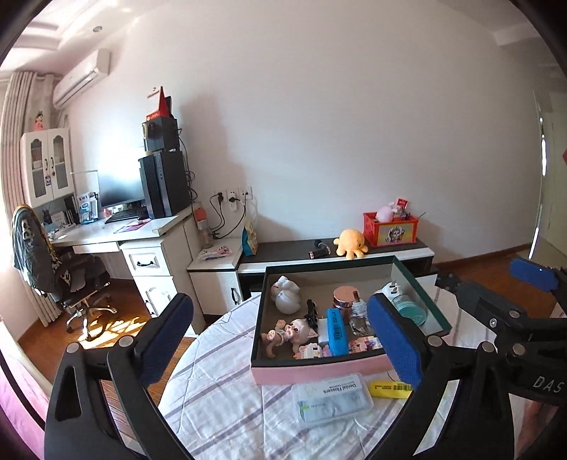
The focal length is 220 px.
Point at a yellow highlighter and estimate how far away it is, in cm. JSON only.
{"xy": [390, 389], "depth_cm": 19.0}
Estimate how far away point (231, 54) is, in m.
1.05
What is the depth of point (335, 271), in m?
0.43
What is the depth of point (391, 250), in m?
1.15
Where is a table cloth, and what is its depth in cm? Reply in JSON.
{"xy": [220, 382], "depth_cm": 24.0}
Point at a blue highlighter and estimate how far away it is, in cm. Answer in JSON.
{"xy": [337, 331], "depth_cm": 27.3}
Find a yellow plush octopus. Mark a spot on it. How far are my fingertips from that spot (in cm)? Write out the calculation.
Where the fingertips would meet: pixel (277, 289), depth ≈ 13.1 cm
Yellow plush octopus: pixel (351, 242), depth ≈ 113.6 cm
Ahead = object depth - fingertip depth = 113.6 - 13.1 = 100.5 cm
Right of the fingertips ≈ 39.6 cm
Down from the fingertips ≈ 2.1 cm
Straight-line distance = √(ahead² + right² + down²) = √(100.5² + 39.6² + 2.1²) = 108.0 cm
